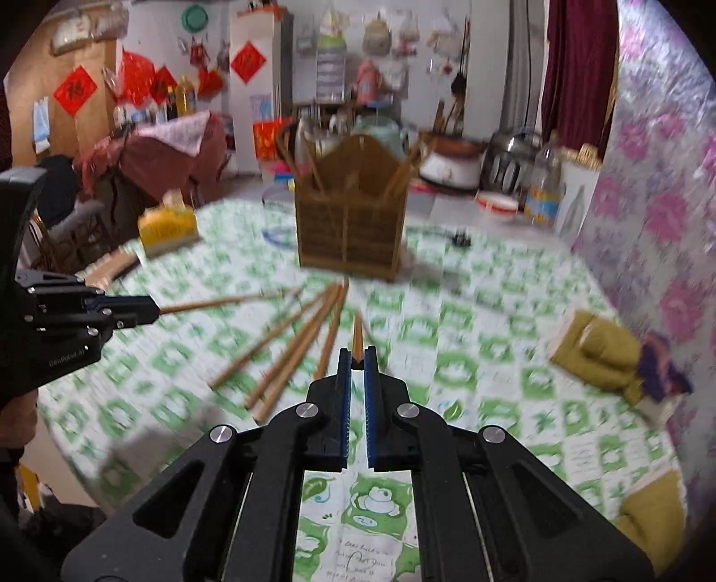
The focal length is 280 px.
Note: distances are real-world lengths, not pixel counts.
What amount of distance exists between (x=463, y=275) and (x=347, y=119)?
1.937 meters

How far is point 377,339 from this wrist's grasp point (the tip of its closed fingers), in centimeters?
15.9

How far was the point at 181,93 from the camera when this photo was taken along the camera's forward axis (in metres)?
1.220

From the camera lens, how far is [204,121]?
144.6 cm

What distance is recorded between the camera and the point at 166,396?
0.636ft

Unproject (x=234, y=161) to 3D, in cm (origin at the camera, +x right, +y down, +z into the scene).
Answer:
(-130.7, -132.0, 248.6)

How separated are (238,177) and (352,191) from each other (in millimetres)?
2808

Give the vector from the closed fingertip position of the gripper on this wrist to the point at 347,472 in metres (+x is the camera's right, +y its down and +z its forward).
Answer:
(-0.009, 0.097, 0.037)

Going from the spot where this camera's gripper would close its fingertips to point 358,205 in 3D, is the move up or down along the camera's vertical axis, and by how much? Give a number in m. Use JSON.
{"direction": "up", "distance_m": 0.139}

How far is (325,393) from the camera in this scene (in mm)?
88

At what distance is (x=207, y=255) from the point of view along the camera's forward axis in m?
0.416

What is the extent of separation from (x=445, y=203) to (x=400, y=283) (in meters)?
0.518

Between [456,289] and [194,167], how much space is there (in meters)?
1.950

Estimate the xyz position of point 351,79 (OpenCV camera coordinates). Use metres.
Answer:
(-0.062, -1.734, 1.828)

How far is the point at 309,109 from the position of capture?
2.055 metres

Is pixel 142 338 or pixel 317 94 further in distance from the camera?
pixel 317 94

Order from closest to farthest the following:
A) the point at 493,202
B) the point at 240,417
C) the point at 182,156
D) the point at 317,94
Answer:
the point at 240,417, the point at 493,202, the point at 182,156, the point at 317,94

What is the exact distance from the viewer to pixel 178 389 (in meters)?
0.205

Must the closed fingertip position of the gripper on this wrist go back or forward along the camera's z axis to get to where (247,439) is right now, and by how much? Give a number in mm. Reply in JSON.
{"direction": "back", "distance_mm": 66}

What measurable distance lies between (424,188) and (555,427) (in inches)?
33.63

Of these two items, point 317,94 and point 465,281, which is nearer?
point 465,281

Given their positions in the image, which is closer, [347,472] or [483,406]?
[347,472]

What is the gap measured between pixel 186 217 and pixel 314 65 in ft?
8.005

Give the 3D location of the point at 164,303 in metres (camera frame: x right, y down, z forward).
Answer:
(-0.261, 0.023, 0.303)

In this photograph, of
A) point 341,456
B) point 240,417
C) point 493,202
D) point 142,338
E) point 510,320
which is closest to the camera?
point 341,456

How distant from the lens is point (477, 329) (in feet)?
0.988

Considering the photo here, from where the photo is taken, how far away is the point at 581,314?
258mm
